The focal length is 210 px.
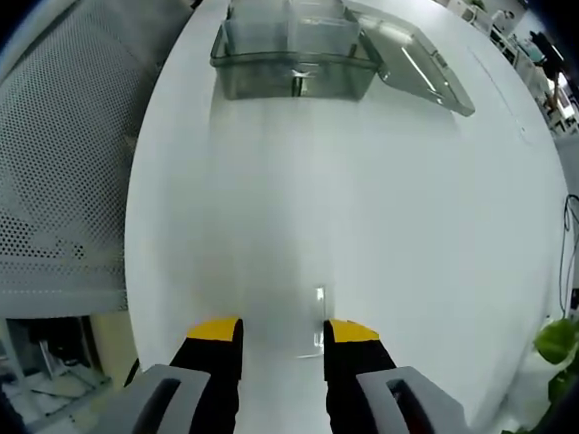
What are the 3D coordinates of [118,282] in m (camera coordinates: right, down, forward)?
(-0.130, 0.048, 0.117)

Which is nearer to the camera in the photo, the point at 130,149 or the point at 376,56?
the point at 376,56

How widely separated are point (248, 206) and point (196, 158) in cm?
5.3

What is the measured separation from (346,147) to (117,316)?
0.709 ft

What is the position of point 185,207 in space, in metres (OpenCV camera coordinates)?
(-0.068, -0.007, 0.127)

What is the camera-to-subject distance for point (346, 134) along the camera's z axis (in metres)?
0.143

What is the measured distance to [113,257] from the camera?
11.8 cm

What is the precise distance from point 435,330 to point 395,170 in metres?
0.127

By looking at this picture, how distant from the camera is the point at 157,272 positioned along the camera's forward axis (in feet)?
0.386

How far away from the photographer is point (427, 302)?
120 millimetres

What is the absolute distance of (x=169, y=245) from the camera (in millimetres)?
122

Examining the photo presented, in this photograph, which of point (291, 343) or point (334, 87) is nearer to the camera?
point (291, 343)

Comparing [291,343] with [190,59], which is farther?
[190,59]

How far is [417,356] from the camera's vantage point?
11.2 centimetres

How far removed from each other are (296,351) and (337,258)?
64 mm

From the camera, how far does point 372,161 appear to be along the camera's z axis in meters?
0.139

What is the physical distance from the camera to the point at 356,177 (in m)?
0.136
